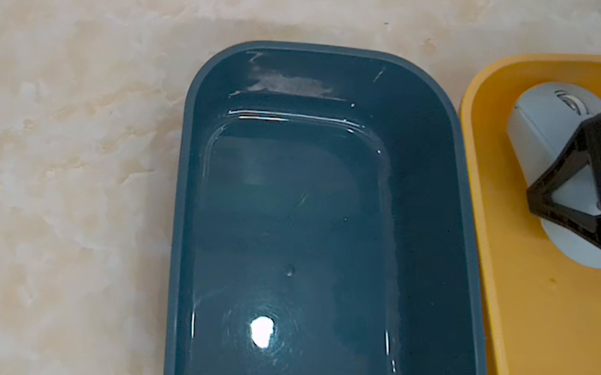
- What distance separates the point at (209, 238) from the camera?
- 35.0 centimetres.
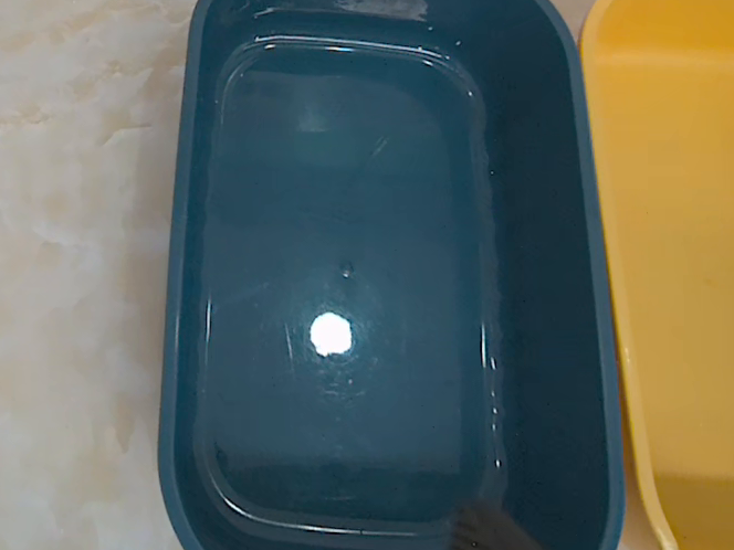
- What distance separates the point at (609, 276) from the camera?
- 32.0 centimetres.
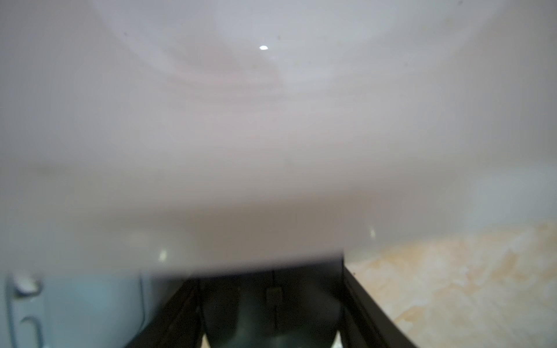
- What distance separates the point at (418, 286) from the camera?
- 11.5 centimetres.
